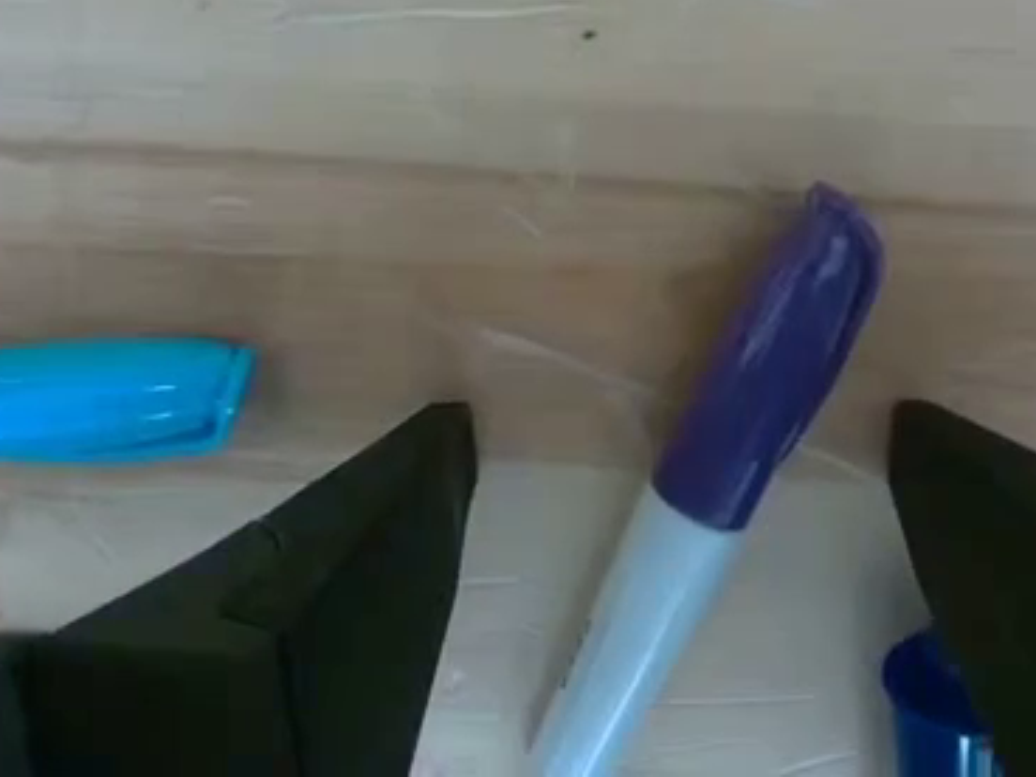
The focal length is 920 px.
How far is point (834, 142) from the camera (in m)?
0.099
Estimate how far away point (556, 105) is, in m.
0.099
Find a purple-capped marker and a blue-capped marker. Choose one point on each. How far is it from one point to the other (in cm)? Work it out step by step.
Purple-capped marker: at (792, 336), depth ≈ 9.7 cm
Blue-capped marker: at (71, 401), depth ≈ 9.7 cm
Gap across the image ≈ 7.7 cm
Depth gap = 9.7 - 9.7 = 0.0 cm
Straight-line distance = sqrt(gap across the image^2 + depth gap^2) = sqrt(7.7^2 + 0.0^2) = 7.7 cm
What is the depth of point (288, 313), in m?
0.105
